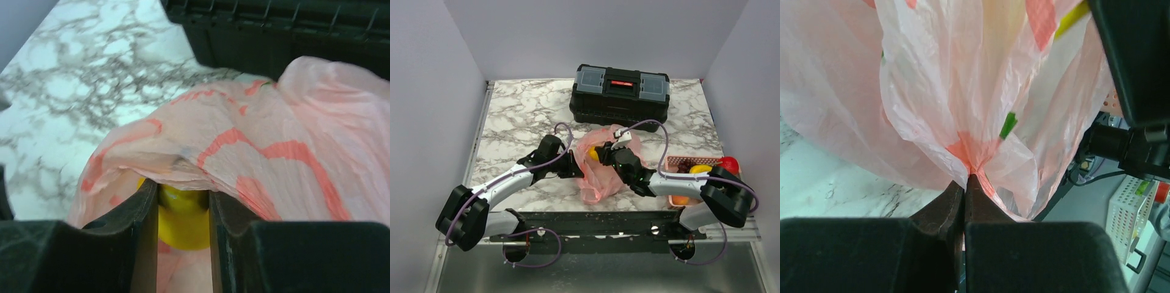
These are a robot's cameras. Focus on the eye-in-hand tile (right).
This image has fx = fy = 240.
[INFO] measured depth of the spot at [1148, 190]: 0.725 m
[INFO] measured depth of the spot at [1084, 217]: 0.613 m
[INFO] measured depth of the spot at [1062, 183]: 0.446 m
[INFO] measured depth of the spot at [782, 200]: 0.151 m
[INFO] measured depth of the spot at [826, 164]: 0.163 m
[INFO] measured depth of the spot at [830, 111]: 0.156 m
